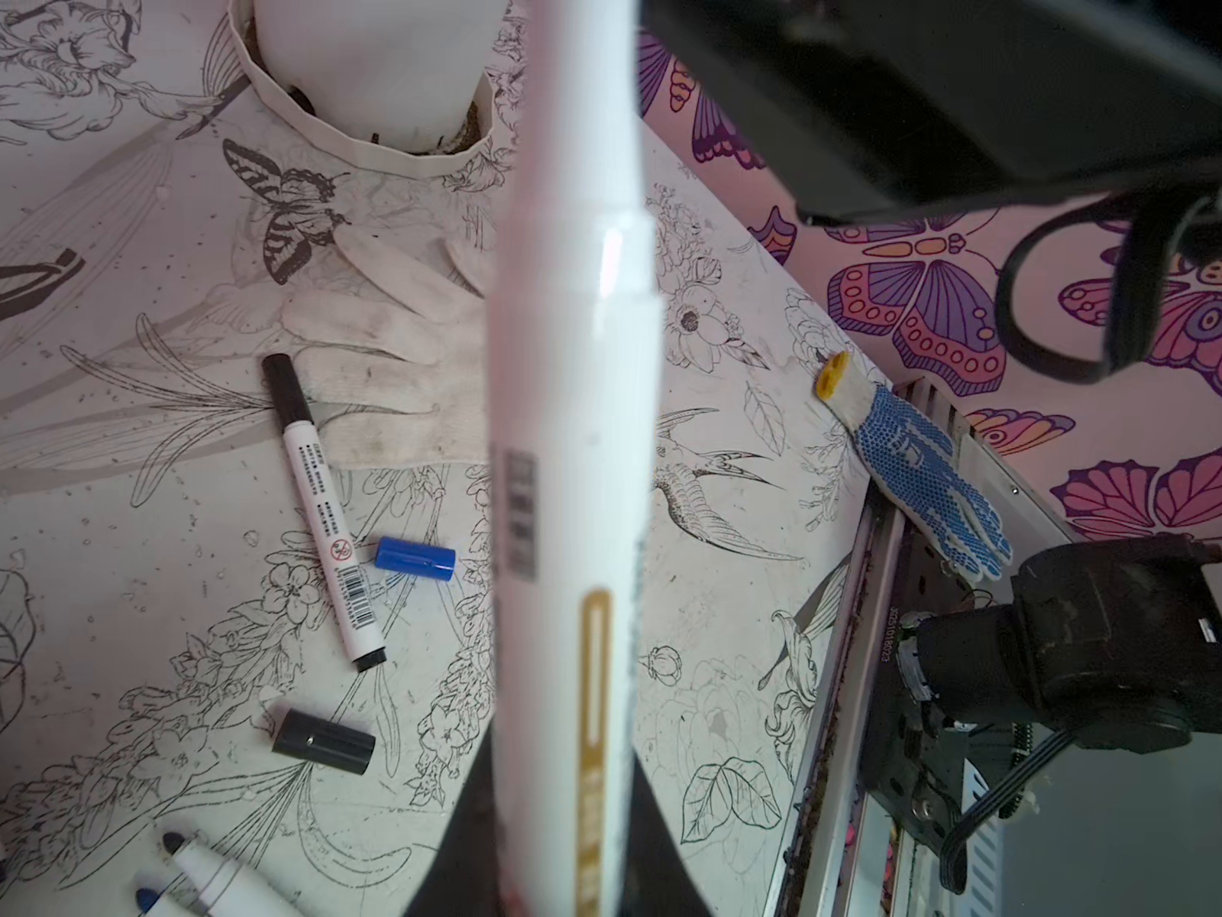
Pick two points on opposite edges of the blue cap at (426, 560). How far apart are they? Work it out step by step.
Actual span: about 3.4 cm
Edge pixels: (377, 552), (454, 566)
Span in the image = sqrt((454 - 377)^2 + (566 - 552)^2) = 78 px
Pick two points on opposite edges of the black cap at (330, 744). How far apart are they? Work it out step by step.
Actual span: about 3.4 cm
Edge pixels: (278, 729), (370, 757)
Span in the image = sqrt((370 - 278)^2 + (757 - 729)^2) = 96 px
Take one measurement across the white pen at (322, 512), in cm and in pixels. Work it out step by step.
Actual span: about 13.7 cm
Edge pixels: (271, 354), (372, 666)
Span in the image = sqrt((372 - 271)^2 + (666 - 354)^2) = 328 px
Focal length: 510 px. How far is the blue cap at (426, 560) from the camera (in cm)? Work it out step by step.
Depth = focal length * actual span / span in the image = 510 * 3.4 / 78 = 22.2 cm
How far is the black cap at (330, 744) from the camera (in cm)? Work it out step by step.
Depth = focal length * actual span / span in the image = 510 * 3.4 / 96 = 18.1 cm
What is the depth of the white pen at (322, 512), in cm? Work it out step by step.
Depth = focal length * actual span / span in the image = 510 * 13.7 / 328 = 21.3 cm
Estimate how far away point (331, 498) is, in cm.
22.2
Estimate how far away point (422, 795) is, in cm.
20.5
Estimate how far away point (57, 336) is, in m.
0.210
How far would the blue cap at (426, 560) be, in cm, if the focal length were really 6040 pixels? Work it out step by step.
Depth = focal length * actual span / span in the image = 6040 * 3.4 / 78 = 263.3 cm
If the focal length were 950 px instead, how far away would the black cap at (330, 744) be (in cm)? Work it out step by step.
Depth = focal length * actual span / span in the image = 950 * 3.4 / 96 = 33.6 cm
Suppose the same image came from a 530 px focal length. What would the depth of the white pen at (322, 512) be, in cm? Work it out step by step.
Depth = focal length * actual span / span in the image = 530 * 13.7 / 328 = 22.1 cm
